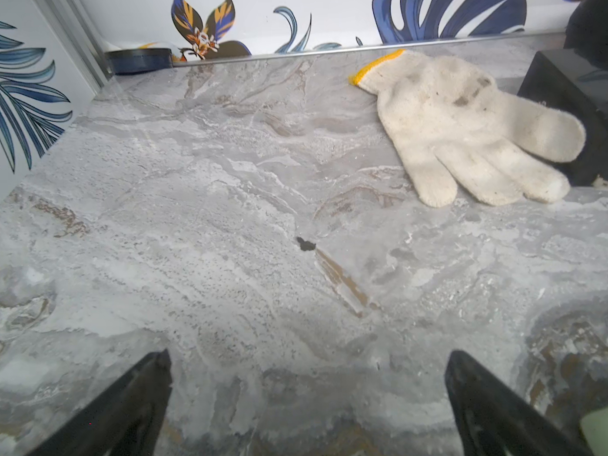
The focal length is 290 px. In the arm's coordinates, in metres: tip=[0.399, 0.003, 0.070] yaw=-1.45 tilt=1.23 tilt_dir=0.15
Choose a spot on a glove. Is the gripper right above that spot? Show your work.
Glove: at (466, 138)
Going straight down, the gripper lands at: (317, 408)
Error right in the picture ≈ 0.123 m
Error up in the picture ≈ 0.163 m
Picture right, in the arm's axes = (cos(yaw), sin(yaw)) = (cos(-1.45), sin(-1.45)) = (0.121, -0.993)
Picture up, in the arm's axes = (-sin(yaw), cos(yaw)) = (0.993, 0.121)
Move = error right × picture right + error up × picture up = 0.123 × (0.121, -0.993) + 0.163 × (0.993, 0.121) = (0.177, -0.102) m
Goal = tip + move = (0.399, 0.003) + (0.177, -0.102) = (0.576, -0.099) m
Length of the move = √(0.177² + (-0.102)²) = 0.204 m
Lined up (within 0.02 m)? 0.204 ≥ 0.02, so no
